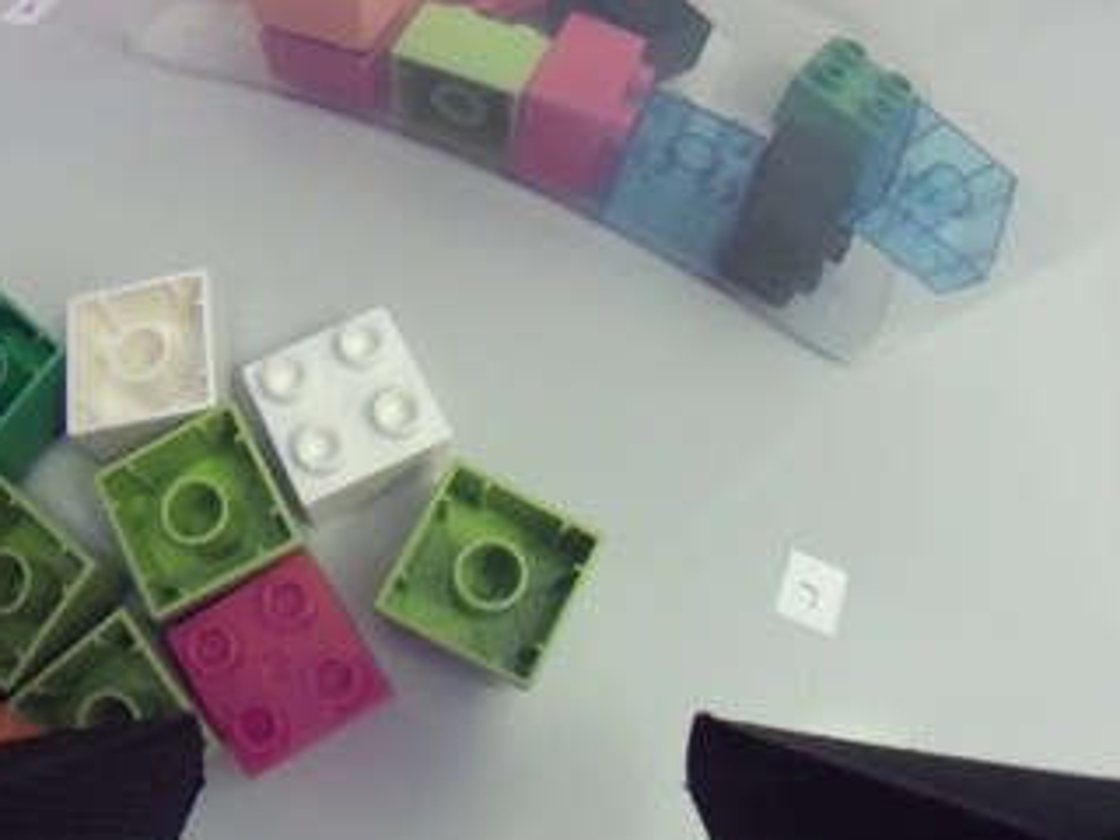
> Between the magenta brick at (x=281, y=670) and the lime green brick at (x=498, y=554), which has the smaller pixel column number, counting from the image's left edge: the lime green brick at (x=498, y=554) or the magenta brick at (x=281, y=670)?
the magenta brick
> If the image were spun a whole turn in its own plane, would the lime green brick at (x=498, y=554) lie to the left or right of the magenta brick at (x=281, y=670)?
right
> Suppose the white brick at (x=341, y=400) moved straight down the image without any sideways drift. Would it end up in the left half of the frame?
yes
